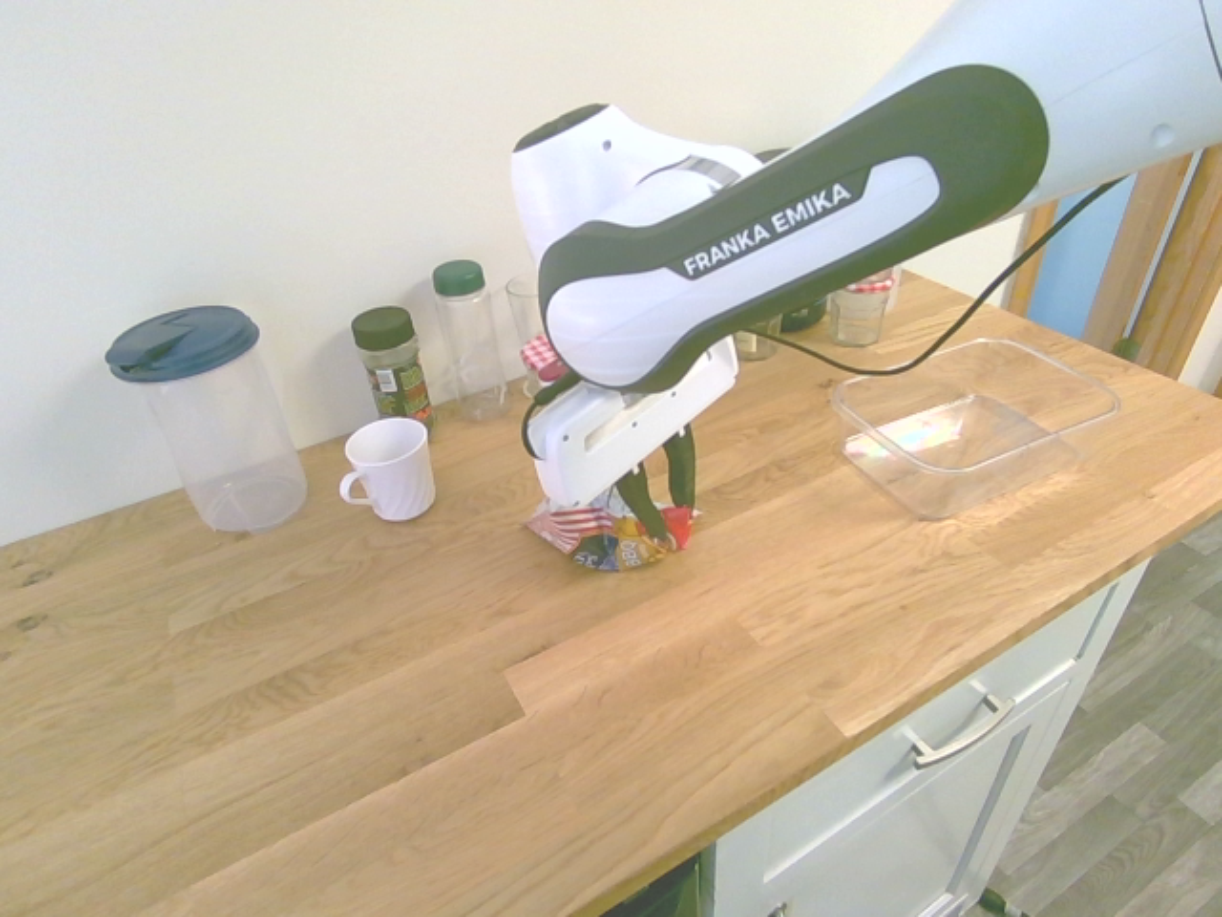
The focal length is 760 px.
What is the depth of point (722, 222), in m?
0.332
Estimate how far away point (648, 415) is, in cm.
58.7
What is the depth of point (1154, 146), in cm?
28.0
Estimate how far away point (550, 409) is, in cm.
54.0
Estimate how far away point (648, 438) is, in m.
0.594
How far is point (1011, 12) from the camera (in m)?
0.270
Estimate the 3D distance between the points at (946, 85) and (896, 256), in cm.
6.4
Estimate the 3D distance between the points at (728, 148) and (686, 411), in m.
0.220
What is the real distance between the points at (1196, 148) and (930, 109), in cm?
10.8
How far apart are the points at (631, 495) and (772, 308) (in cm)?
29.8
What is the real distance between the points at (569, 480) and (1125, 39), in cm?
39.3
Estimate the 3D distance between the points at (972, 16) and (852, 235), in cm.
8.6
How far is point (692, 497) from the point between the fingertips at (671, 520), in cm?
2.9
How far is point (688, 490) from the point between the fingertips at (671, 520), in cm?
3.4
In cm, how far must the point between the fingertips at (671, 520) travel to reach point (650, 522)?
4.2
